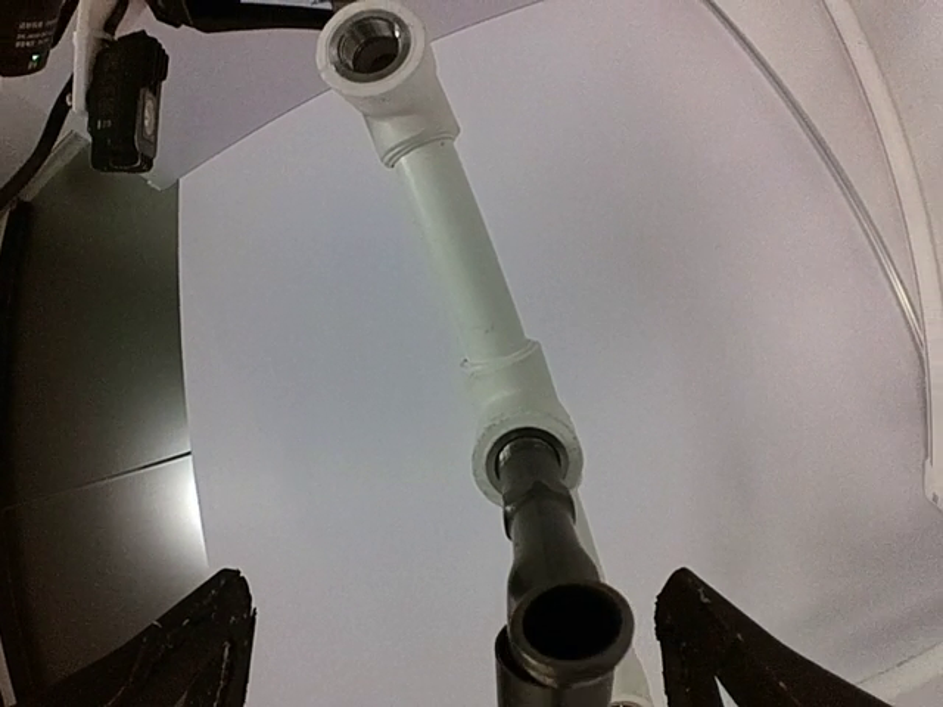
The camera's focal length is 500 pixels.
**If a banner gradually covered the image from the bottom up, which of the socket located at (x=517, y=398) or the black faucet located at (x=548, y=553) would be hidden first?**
the black faucet

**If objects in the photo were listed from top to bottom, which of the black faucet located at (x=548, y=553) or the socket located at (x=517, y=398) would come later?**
the black faucet

